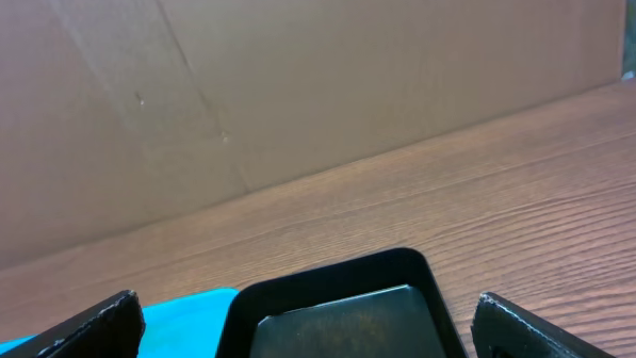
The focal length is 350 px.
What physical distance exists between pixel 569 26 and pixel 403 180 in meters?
0.351

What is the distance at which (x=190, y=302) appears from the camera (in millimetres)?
400

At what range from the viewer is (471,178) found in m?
0.468

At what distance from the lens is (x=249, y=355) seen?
1.033ft

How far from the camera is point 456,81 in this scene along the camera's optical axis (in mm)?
576

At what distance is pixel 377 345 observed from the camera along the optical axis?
0.285 m

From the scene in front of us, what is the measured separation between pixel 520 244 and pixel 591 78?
1.381 ft

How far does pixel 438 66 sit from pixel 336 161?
23.1 centimetres

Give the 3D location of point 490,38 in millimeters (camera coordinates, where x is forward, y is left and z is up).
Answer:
(546, -268, 218)

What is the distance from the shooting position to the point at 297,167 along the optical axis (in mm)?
639

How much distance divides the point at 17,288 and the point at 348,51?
28.94 inches

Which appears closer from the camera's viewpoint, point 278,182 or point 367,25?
point 367,25

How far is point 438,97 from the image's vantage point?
587 millimetres

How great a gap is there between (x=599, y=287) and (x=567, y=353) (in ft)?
0.917

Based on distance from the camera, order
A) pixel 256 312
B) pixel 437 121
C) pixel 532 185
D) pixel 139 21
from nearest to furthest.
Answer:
pixel 256 312, pixel 532 185, pixel 139 21, pixel 437 121

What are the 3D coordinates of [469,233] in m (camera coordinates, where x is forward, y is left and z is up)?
(0.375, -0.162, -0.059)

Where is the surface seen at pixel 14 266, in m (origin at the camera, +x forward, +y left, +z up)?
(0.723, 0.664, -0.192)

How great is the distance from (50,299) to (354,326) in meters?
0.525

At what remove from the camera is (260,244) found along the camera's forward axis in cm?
48.9

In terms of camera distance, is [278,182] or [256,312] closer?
[256,312]

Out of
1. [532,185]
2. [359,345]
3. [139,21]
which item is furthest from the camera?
[139,21]

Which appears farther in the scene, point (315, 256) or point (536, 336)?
point (315, 256)

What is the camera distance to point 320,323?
324 millimetres
